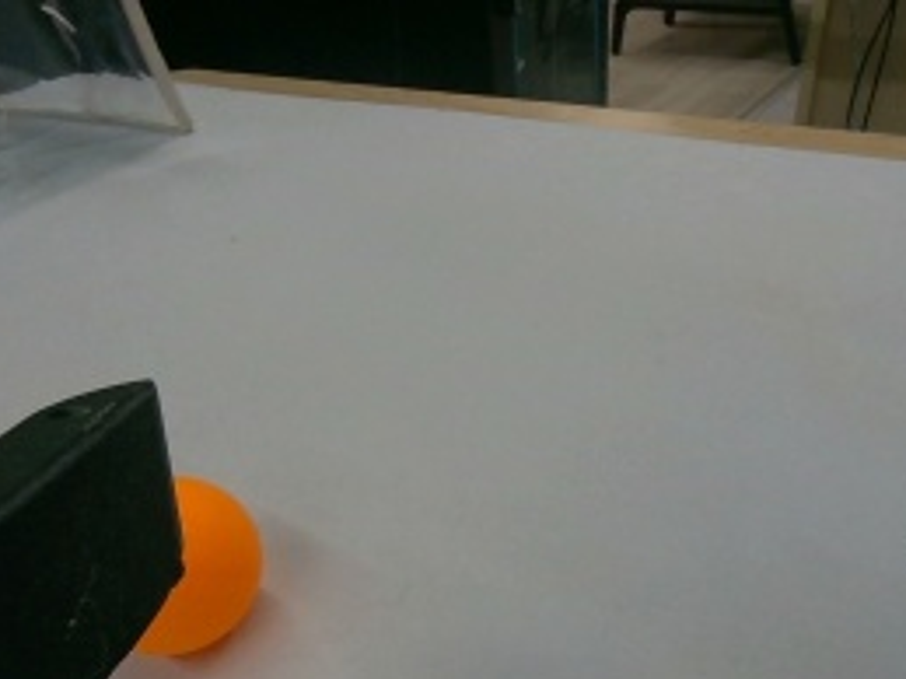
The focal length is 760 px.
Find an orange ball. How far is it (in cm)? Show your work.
Pixel: (211, 600)
Endpoints: (190, 652), (226, 495)
Span in the image = sqrt((226 - 190)^2 + (652 - 495)^2) = 161 px
Physical span: about 3.4 cm
Depth = focal length * physical span / span in the image = 760 * 3.4 / 161 = 16.0 cm
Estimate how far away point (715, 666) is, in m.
0.161
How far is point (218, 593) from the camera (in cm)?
16.0
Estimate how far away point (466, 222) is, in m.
0.353
